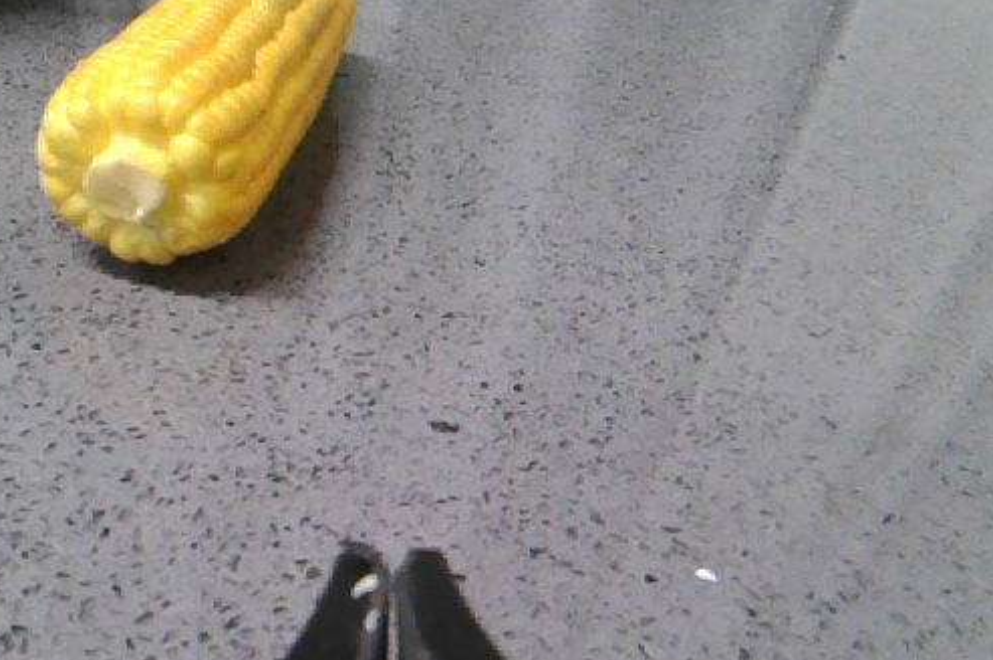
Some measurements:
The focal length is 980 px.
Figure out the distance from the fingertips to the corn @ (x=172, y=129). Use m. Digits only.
0.123
